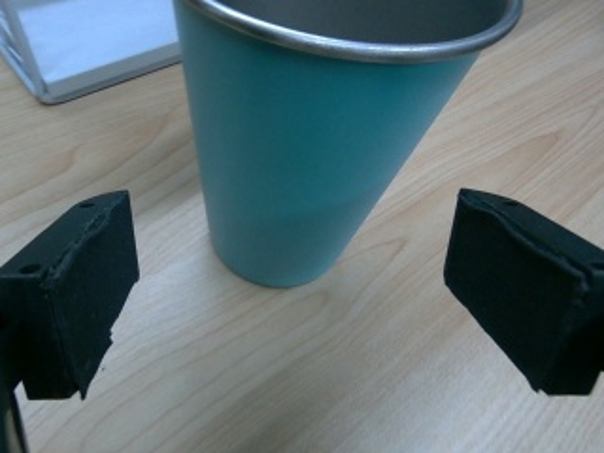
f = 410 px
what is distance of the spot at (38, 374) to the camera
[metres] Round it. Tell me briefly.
The depth of the spot at (38, 374) is 0.07m.
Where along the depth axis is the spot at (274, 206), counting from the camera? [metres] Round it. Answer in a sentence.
Seen from the camera, the spot at (274, 206) lies at a depth of 0.12m.
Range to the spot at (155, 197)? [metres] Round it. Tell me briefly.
The depth of the spot at (155, 197) is 0.19m.
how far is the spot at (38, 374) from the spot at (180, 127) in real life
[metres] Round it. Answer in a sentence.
Measured point to point, the spot at (180, 127) and the spot at (38, 374) are 0.17m apart.
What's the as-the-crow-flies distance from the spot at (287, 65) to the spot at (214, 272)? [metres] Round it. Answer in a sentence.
The straight-line distance between the spot at (287, 65) and the spot at (214, 272) is 0.11m.
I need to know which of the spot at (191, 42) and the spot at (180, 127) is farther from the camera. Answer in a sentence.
In terms of distance to the camera, between the spot at (191, 42) and the spot at (180, 127) the larger belongs to the spot at (180, 127).
